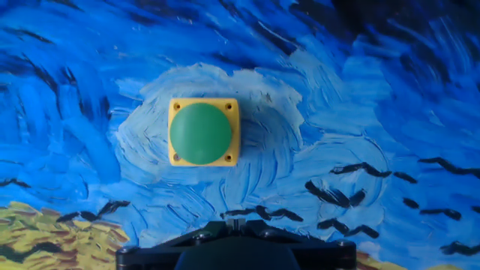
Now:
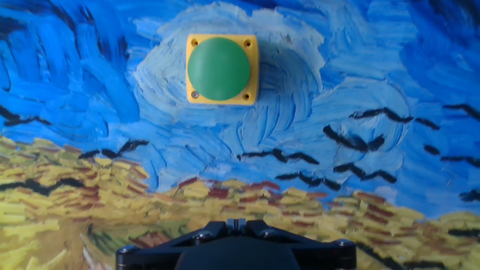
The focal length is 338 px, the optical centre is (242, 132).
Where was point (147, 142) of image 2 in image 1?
[128, 203]
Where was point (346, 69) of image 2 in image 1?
[325, 125]
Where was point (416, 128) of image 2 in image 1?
[395, 182]
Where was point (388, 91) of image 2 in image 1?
[365, 146]
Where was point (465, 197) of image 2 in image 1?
[446, 250]
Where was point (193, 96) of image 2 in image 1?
[175, 158]
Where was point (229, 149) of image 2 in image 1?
[212, 208]
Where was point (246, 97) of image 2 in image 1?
[228, 158]
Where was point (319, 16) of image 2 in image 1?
[297, 75]
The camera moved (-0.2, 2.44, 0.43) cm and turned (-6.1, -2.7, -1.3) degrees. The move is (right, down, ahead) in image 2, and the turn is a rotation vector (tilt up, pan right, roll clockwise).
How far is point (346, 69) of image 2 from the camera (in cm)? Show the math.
Match in image 1: (325, 125)
Lens distortion: small
Without the rotation = (325, 125) rotated by (6.1, 2.7, 1.3) degrees = (343, 91)
Parallax in y = 91 − 69 = 22 px
Pixels from centre = 91 − 132 = -41 px
Depth = (focal length × move down − pixels from centre × move ahead) / parallax = (338 × 2.44 − (-41) × 0.43) / 22 = (824.72 − (-17.63)) / 22 = 842.35 / 22 = 38.3 cm
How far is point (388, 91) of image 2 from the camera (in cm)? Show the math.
Match in image 1: (365, 146)
Lens distortion: small
Without the rotation = (365, 146) rotated by (6.1, 2.7, 1.3) degrees = (384, 113)
Parallax in y = 113 − 91 = 22 px
Pixels from centre = 113 − 132 = -19 px
Depth = (focal length × move down − pixels from centre × move ahead) / parallax = (338 × 2.44 − (-19) × 0.43) / 22 = (824.72 − (-8.17)) / 22 = 832.89 / 22 = 37.9 cm
